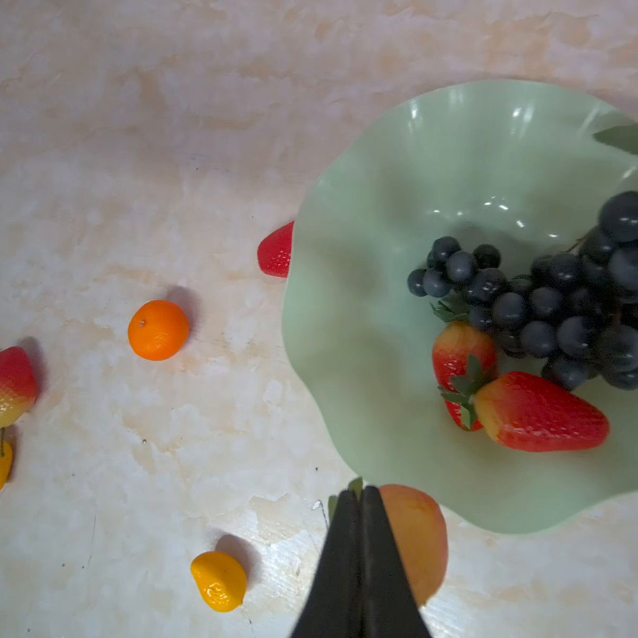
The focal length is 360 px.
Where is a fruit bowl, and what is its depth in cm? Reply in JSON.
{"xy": [481, 162], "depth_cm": 23.2}
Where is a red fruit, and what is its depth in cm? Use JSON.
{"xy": [275, 246], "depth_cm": 25.8}
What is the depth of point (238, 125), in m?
0.316
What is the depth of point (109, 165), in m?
0.335
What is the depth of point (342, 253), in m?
0.233
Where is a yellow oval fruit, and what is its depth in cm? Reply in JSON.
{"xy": [219, 574], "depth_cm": 22.7}
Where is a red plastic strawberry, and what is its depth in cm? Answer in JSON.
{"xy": [534, 417], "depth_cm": 17.2}
